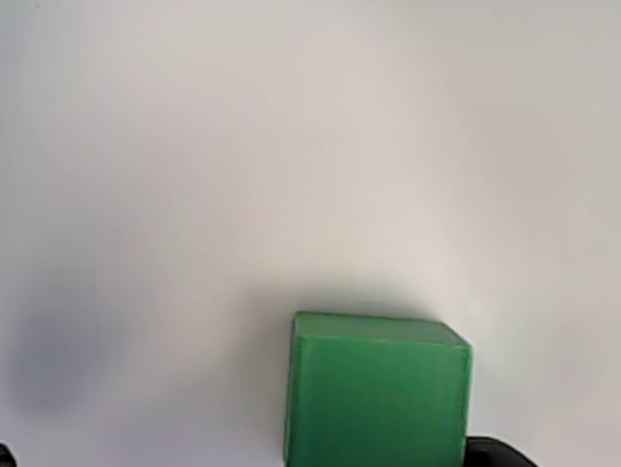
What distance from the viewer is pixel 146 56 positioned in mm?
109

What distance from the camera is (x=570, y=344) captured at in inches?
4.45

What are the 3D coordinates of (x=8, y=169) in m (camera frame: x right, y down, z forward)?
(-0.042, -0.009, 0.108)

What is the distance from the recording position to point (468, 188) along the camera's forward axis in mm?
113

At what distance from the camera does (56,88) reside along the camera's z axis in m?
0.108

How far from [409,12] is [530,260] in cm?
3.9

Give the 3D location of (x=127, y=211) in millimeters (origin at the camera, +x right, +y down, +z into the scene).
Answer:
(-24, -3, 109)

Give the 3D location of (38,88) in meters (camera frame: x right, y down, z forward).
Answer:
(-0.038, -0.020, 0.108)

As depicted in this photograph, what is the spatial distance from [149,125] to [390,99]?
0.033m

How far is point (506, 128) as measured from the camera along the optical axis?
4.45 inches

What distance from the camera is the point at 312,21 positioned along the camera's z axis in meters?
0.111

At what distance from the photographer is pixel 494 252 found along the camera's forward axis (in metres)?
0.113

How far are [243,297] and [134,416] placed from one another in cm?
2.2

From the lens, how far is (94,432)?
108 mm

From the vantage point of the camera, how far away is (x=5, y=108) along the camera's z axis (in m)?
0.108

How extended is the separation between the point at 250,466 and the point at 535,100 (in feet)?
0.212

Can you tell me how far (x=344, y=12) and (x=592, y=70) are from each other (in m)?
0.037

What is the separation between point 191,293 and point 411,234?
30 millimetres
